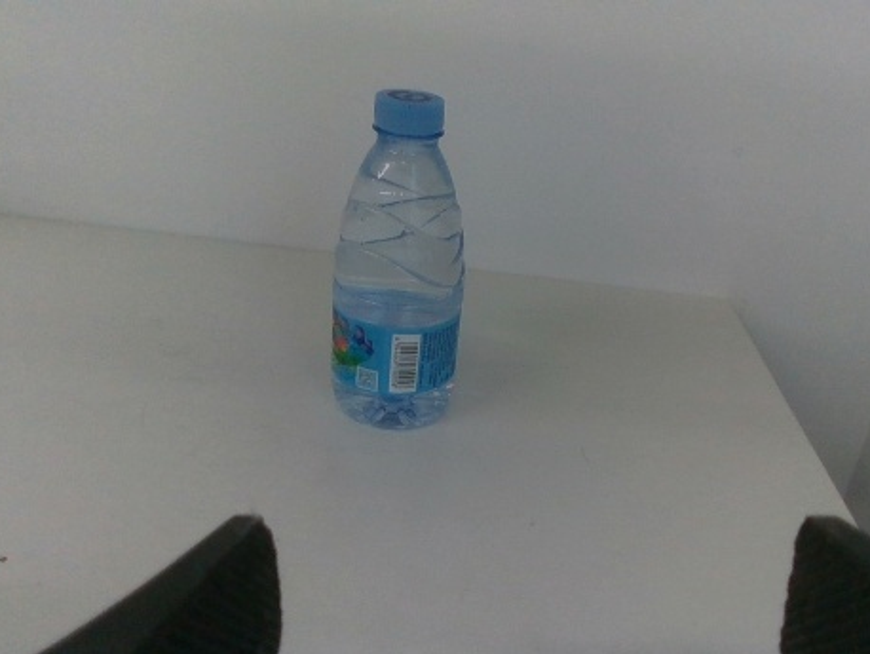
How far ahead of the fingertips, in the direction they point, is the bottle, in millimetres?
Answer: Approximately 304 millimeters.
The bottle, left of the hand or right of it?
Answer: Left, no doubt.
